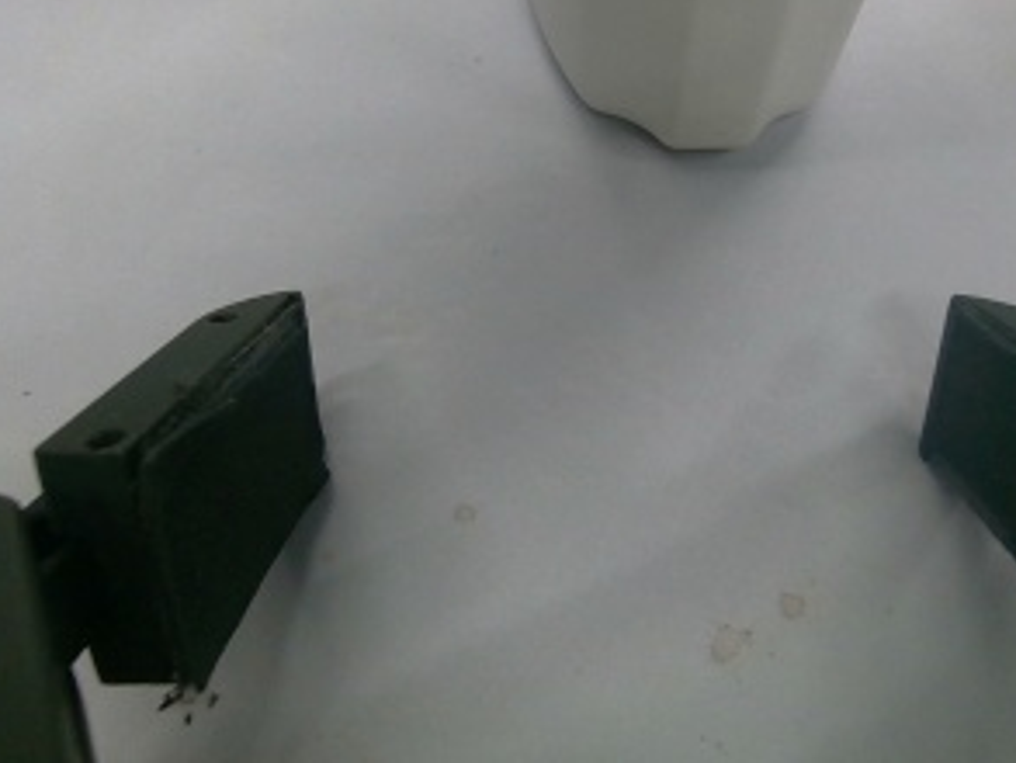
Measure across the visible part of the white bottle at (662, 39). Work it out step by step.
True size ≈ 4.6 cm
Edge pixels: (549, 39), (844, 39)
Size in the image = 844 - 549 = 295 px
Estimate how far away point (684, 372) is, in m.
0.108
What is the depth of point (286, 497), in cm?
8.3
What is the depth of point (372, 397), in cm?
10.5
